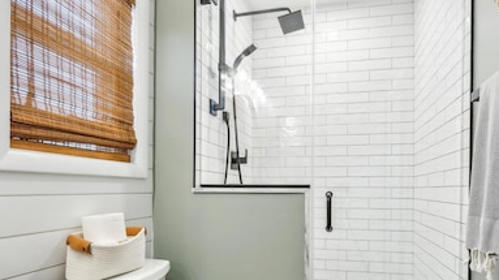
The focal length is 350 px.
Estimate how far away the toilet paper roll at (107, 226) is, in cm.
128.9
